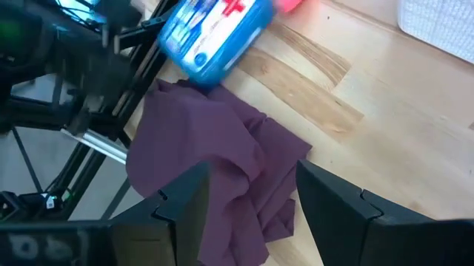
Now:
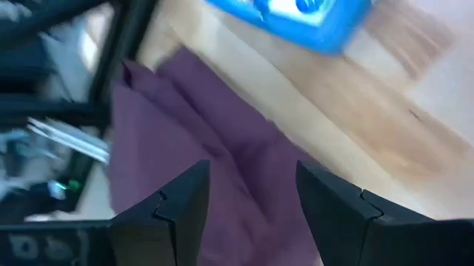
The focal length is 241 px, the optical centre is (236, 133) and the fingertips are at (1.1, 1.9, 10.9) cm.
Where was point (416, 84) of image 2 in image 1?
[336, 87]
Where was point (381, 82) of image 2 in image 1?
[319, 86]
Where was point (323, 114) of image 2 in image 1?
[290, 107]
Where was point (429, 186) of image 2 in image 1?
[350, 140]
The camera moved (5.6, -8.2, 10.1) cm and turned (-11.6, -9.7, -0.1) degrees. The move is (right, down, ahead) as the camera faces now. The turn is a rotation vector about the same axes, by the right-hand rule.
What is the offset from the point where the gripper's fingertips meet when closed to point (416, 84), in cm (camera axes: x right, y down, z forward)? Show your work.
Match in image 1: (336, 87)
Lens distortion: small
Without the rotation = (336, 87) rotated by (11.6, 9.7, 0.1) degrees = (397, 26)
Parallax in y = 26 − 84 = -58 px
Pixels from centre = 26 − 133 = -107 px
Depth = (focal length × move down − pixels from centre × move ahead) / parallax = (241 × (-8.2) − (-107) × 10.1) / (-58) = (-1976.2 − (-1080.7)) / (-58) = -895.5 / (-58) = 15.4 cm
Right of the camera ≈ 11.7 cm
Down from the camera ≈ -3.2 cm
Offset = (right, down, depth) − fingertips = (11.7, -3.2, 15.4) − (1.1, 1.9, 10.9) = (10.6, -5.1, 4.5) cm
Between the fingers? no
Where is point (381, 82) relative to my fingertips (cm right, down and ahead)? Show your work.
Match in image 1: (319, 86)
Lens distortion: small
Without the rotation = (319, 86) rotated by (11.6, 9.7, 0.1) degrees = (376, 26)
Parallax in y = 26 − 82 = -56 px
Pixels from centre = 26 − 133 = -107 px
Depth = (focal length × move down − pixels from centre × move ahead) / parallax = (241 × (-8.2) − (-107) × 10.1) / (-56) = (-1976.2 − (-1080.7)) / (-56) = -895.5 / (-56) = 16.0 cm
Right of the camera = (x − centre x) × depth / focal length = (381 − 236) × 16.0 / 241 = 9.6 cm
Down from the camera = (y − centre y) × depth / focal length = (82 − 133) × 16.0 / 241 = -3.4 cm
Offset = (right, down, depth) − fingertips = (9.6, -3.4, 16.0) − (1.1, 1.9, 10.9) = (8.5, -5.3, 5.1) cm
Between the fingers? no
